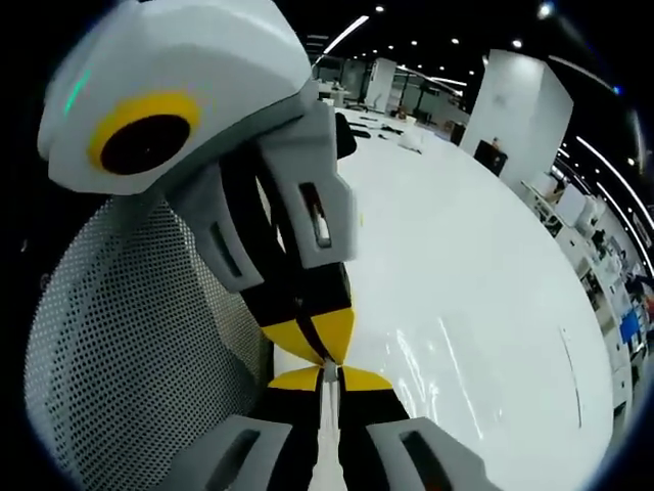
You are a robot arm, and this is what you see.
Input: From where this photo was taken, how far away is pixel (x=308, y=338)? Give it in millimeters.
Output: 107 mm
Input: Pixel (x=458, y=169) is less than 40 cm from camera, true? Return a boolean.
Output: false
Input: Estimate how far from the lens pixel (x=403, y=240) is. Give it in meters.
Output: 0.325 m
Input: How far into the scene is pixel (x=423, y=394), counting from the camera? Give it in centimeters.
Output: 17.3 cm
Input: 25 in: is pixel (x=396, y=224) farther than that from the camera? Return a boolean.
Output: false
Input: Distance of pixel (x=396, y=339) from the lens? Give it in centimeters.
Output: 21.4 cm
